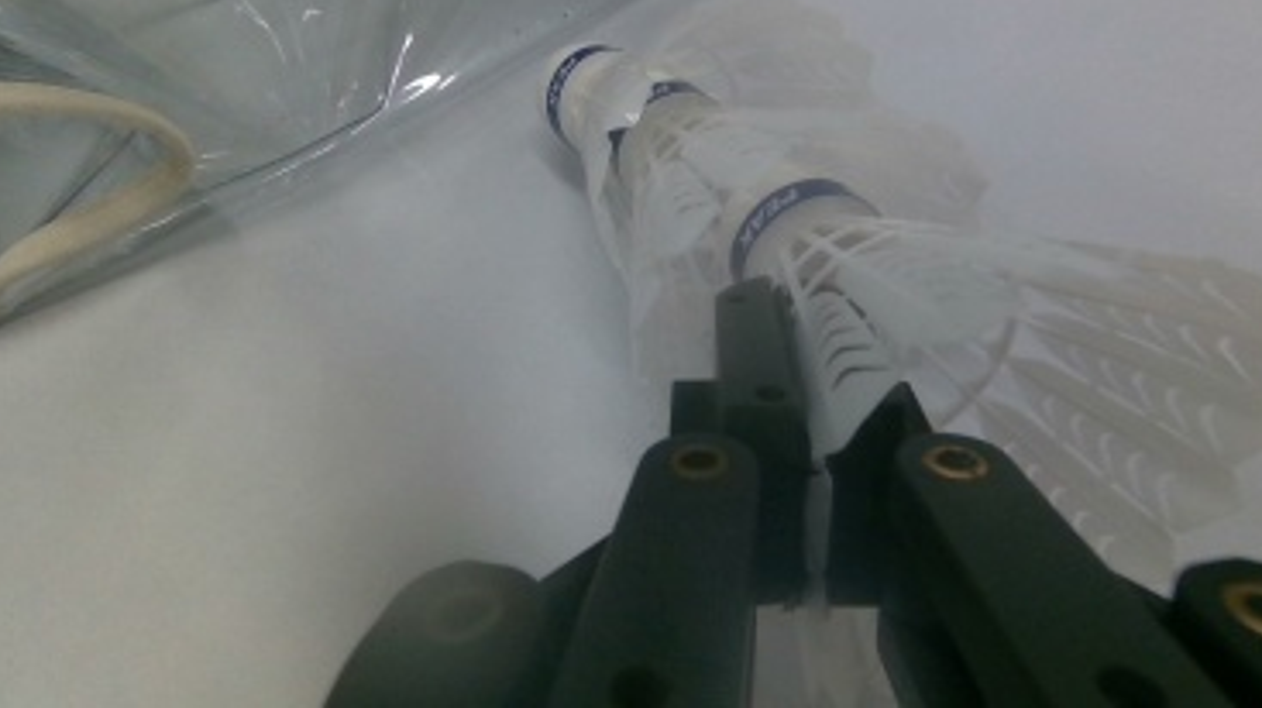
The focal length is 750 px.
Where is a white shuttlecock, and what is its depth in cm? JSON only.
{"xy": [1102, 355], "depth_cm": 11.2}
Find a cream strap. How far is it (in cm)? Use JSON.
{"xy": [111, 218], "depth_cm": 17.7}
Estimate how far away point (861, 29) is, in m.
0.207
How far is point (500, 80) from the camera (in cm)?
21.1
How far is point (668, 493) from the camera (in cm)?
6.7
